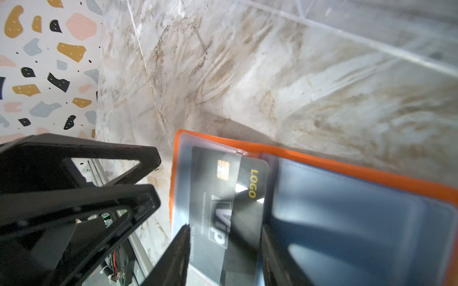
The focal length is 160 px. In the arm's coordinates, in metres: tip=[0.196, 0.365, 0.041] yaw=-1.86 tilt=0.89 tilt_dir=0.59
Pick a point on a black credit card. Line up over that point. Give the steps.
Black credit card: pixel (228, 176)
Spot straight below the gripper: (230, 230)
Offset right in the picture: about 0.000 m
Offset up in the picture: about 0.031 m
Picture right, in the arm's axes = (cos(yaw), sin(yaw)) = (cos(-1.86), sin(-1.86)) = (-0.285, -0.958)
Picture up, in the arm's axes = (-sin(yaw), cos(yaw)) = (0.958, -0.285)
Move = offset right * picture right + offset up * picture up = 0.000 * (-0.285, -0.958) + 0.031 * (0.958, -0.285) = (0.030, -0.009) m
Goal = tip + move = (0.196, 0.365) + (0.030, -0.009) = (0.226, 0.356) m
Distance to move = sqrt(0.030^2 + (-0.009)^2) = 0.031 m
Lined up before moving (within 0.02 m)? 0.031 >= 0.02, so no
